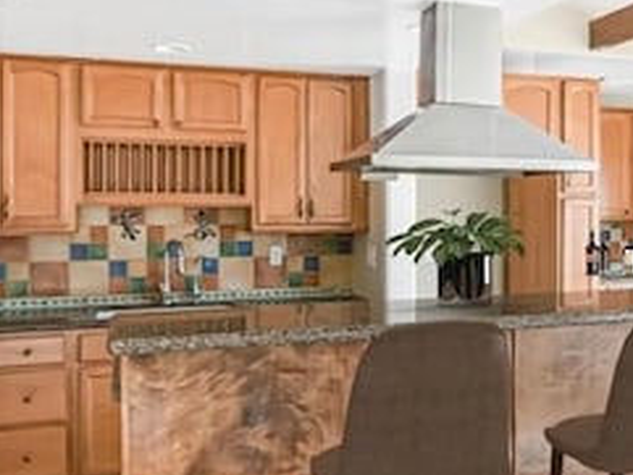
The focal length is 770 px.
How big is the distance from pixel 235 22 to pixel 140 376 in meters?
1.82

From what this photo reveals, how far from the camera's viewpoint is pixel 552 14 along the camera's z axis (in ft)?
13.7

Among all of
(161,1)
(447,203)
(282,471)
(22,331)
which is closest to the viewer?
(282,471)

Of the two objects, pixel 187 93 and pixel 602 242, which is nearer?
pixel 187 93

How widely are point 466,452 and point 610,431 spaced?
48 cm

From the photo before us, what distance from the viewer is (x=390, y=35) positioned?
3.69 meters

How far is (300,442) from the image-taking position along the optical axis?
2482 mm

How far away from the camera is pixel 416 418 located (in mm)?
1942

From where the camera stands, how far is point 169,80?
4.53 meters

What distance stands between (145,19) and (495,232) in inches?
72.7

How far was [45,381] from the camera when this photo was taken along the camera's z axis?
13.5 feet

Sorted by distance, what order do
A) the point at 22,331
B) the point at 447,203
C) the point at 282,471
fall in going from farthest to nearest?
the point at 447,203
the point at 22,331
the point at 282,471

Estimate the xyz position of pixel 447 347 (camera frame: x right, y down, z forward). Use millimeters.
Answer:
(339, 276, 1927)

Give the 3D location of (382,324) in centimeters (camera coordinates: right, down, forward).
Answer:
(21, 26, 237)

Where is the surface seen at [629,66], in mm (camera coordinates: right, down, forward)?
(1980, -1077, 4621)

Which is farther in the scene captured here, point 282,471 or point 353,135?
point 353,135

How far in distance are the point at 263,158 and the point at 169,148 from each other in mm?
564

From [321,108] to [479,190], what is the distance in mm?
1329

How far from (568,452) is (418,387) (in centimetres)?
66

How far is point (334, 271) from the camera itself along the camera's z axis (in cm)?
504

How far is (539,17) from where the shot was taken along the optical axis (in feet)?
13.7

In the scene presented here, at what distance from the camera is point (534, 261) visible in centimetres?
494

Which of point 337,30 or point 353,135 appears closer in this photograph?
point 337,30
